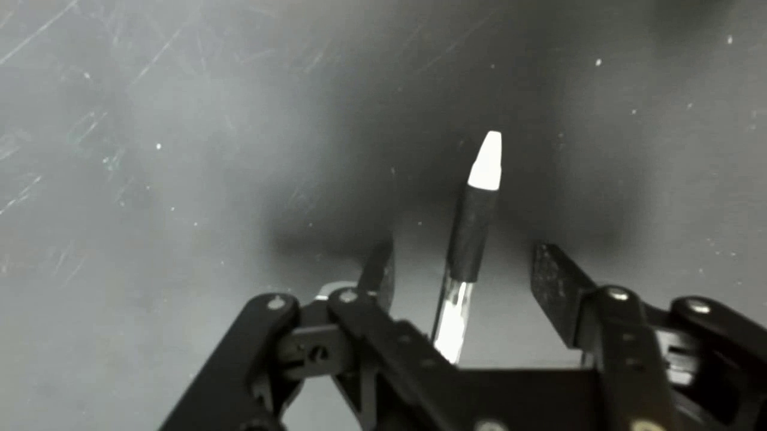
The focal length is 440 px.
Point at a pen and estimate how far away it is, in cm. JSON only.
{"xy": [472, 236], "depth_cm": 15.9}
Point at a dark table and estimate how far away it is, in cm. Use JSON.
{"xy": [138, 336], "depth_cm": 16.8}
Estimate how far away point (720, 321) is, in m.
0.110
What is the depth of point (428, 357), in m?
0.090
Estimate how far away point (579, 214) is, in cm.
16.5
